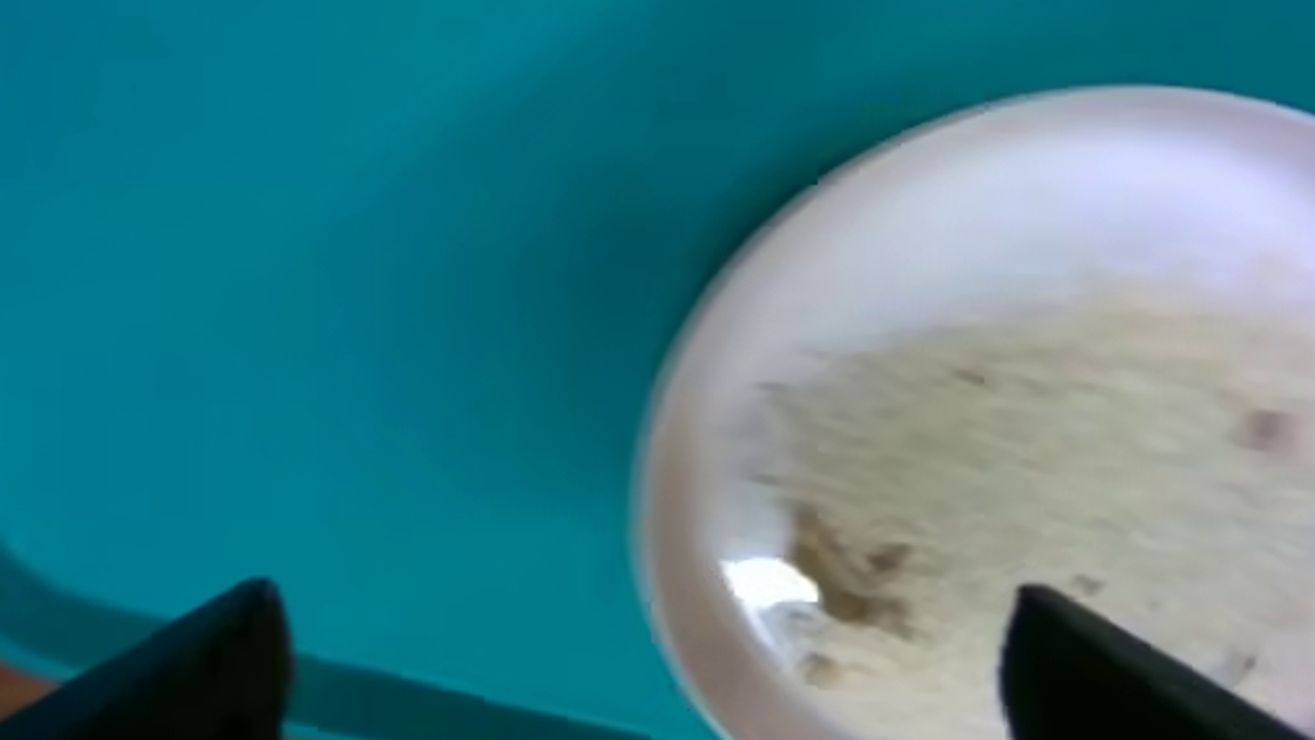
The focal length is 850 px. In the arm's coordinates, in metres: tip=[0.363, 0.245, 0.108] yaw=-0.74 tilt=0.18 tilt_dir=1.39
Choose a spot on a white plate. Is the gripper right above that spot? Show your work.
White plate: pixel (1058, 181)
Spot straight below the gripper: (691, 334)
Gap right in the image ≈ 0.080 m
Gap up in the image ≈ 0.037 m
Image right, in the arm's axes = (cos(yaw), sin(yaw)) = (cos(-0.74), sin(-0.74)) = (0.738, -0.674)
Image up, in the arm's axes = (-sin(yaw), cos(yaw)) = (0.674, 0.738)
Move = gap right · image right + gap up · image up = 0.080 · (0.738, -0.674) + 0.037 · (0.674, 0.738) = (0.084, -0.027) m
New position = tip + move = (0.363, 0.245) + (0.084, -0.027) = (0.447, 0.218) m
Length of the move = √(0.084² + (-0.027)²) = 0.088 m
Lined up (within 0.02 m)? 0.088 ≥ 0.02, so no
